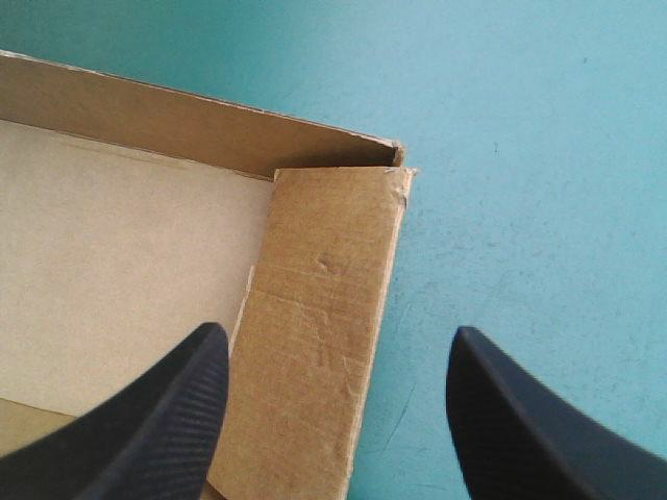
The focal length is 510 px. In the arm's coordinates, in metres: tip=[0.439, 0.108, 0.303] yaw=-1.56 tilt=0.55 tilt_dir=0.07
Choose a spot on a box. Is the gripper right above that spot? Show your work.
Box: at (165, 210)
Spot straight below the gripper: (342, 344)
Error right in the image ≈ -0.121 m
Error up in the image ≈ 0.082 m
Image right, in the arm's axes = (cos(yaw), sin(yaw)) = (cos(-1.56), sin(-1.56)) = (0.011, -1.000)
Image up, in the arm's axes = (-sin(yaw), cos(yaw)) = (1.000, 0.011)
Move = error right × image right + error up × image up = -0.121 × (0.011, -1.000) + 0.082 × (1.000, 0.011) = (0.081, 0.122) m
Target = tip + move = (0.439, 0.108) + (0.081, 0.122) = (0.520, 0.230) m
Distance to move = √(0.081² + 0.122²) = 0.146 m
Lined up (within 0.02 m)? 0.146 ≥ 0.02, so no
